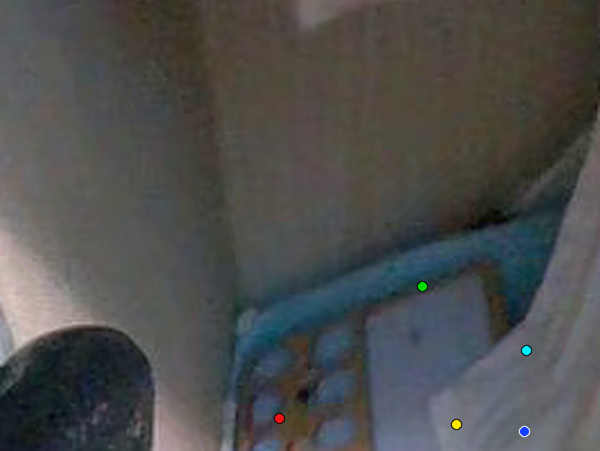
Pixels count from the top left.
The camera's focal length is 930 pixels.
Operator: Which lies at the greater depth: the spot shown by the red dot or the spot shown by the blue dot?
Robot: The spot shown by the red dot
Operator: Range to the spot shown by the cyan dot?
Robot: 523 millimeters
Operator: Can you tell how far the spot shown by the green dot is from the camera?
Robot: 632 millimeters
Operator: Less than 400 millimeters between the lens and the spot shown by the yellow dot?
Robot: No
